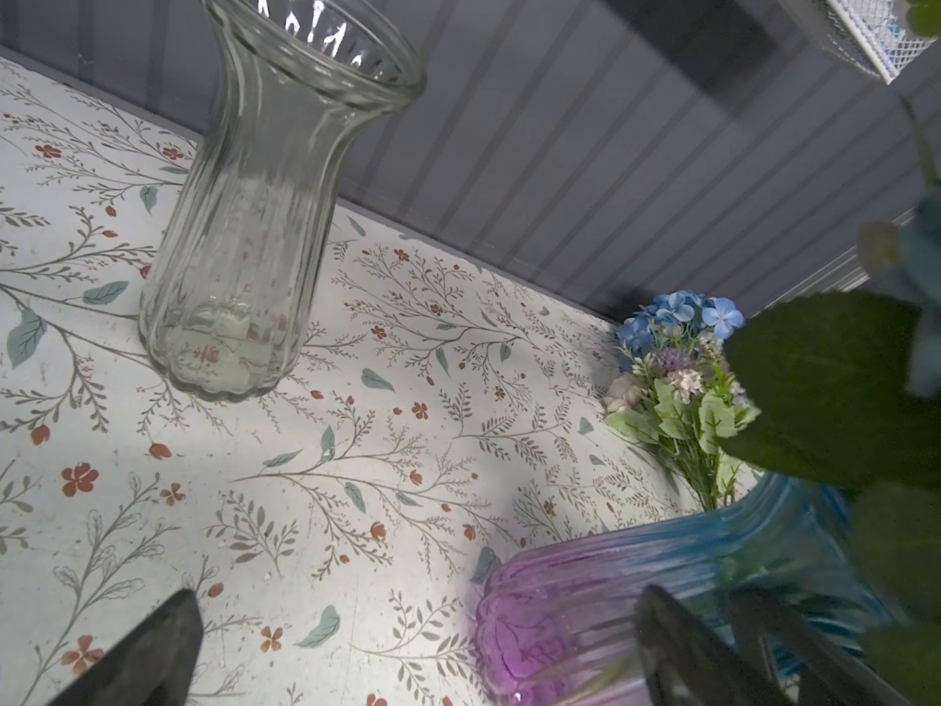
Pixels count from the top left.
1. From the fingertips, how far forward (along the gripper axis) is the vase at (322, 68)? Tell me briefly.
To be level with the vase at (322, 68), the gripper must still advance 4.6 in.
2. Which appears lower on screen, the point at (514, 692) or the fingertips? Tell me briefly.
The point at (514, 692) is lower in the photo.
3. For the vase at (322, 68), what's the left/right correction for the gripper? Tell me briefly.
Taken left-right from the claw, the vase at (322, 68) is located 1.2 in left.
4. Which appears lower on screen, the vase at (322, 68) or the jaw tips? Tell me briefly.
The jaw tips are lower in the picture.
